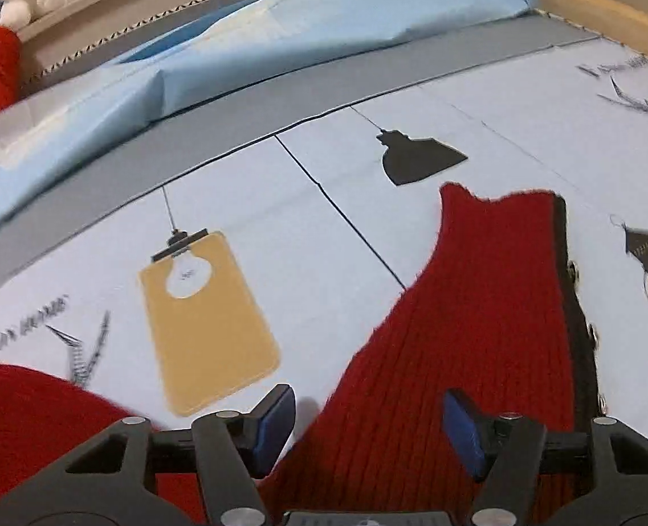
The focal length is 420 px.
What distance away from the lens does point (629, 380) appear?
6.33 inches

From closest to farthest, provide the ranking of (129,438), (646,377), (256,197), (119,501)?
(119,501) < (129,438) < (646,377) < (256,197)

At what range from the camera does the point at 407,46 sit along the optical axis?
0.461 meters

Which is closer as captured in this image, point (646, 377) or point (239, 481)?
point (239, 481)

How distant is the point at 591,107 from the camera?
32.6 cm

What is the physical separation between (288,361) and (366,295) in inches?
2.16

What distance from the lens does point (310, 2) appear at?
0.511m

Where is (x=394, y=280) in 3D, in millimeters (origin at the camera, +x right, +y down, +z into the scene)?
(38, 9, 230)

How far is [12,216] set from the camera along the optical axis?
1.253ft

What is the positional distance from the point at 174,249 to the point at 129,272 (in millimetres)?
36

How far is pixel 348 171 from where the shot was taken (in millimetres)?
303

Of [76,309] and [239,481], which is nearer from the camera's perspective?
[239,481]

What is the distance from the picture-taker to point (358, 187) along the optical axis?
0.946ft

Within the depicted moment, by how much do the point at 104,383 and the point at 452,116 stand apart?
1.066 feet

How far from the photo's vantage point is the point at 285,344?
0.215m

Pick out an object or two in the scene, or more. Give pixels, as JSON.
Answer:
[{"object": "garment", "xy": [3, 438]}]

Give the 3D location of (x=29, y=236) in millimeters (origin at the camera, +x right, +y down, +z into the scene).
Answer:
(-288, -31, 343)

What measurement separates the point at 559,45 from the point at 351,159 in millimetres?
361
